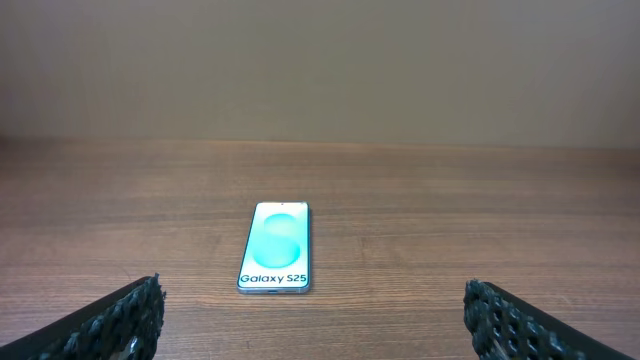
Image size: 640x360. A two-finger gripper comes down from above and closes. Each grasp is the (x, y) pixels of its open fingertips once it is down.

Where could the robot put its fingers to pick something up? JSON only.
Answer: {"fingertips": [[237, 243], [318, 243]]}

